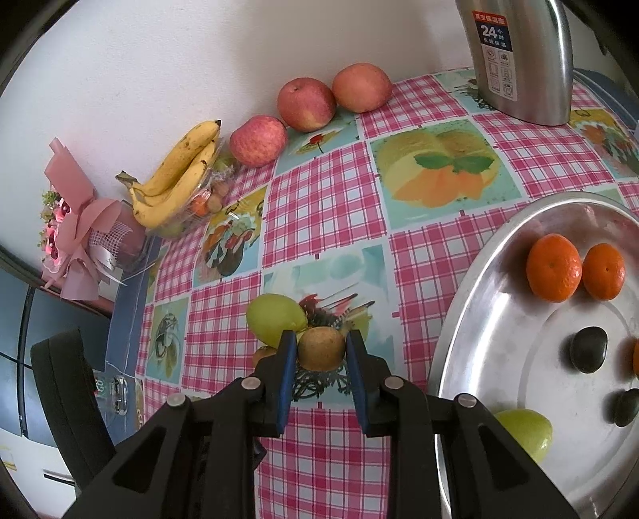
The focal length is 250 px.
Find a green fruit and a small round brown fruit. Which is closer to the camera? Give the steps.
Green fruit: at (271, 314), depth ≈ 16.6 cm
Small round brown fruit: at (322, 346), depth ≈ 11.8 cm
Compare the depths: 11.8 < 16.6
Closer: small round brown fruit
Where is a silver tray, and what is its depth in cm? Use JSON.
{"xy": [502, 345], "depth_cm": 11.3}
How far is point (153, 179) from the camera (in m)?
0.31
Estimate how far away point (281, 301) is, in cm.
17.1
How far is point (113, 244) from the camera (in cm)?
34.3
